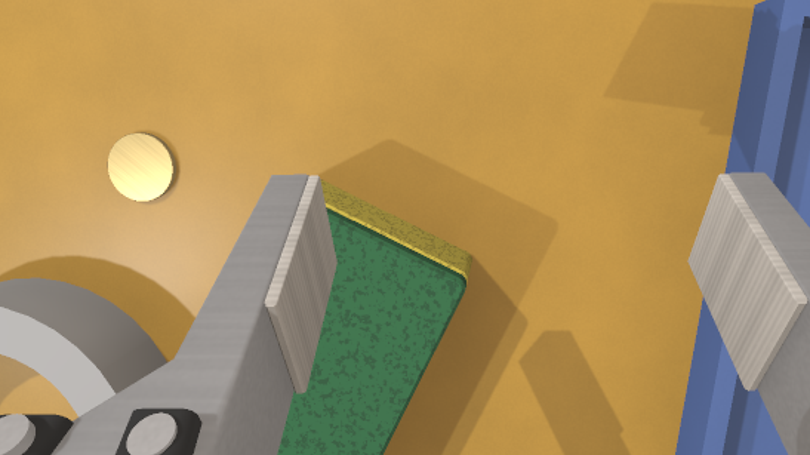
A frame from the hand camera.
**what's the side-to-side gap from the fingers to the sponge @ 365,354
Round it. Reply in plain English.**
0.04 meters left, approximately.

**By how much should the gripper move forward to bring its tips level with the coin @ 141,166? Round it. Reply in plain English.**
Close to 0.07 meters.

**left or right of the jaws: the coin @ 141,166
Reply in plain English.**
Left for the coin @ 141,166.

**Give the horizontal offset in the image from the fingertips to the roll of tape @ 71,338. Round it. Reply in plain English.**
I'd say 0.13 meters left.

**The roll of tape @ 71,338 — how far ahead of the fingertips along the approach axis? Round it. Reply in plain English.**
Roughly 0.03 meters.

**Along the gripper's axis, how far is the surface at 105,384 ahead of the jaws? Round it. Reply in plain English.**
Approximately 0.02 meters.

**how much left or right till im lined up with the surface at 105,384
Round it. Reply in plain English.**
Something like 0.12 meters left.

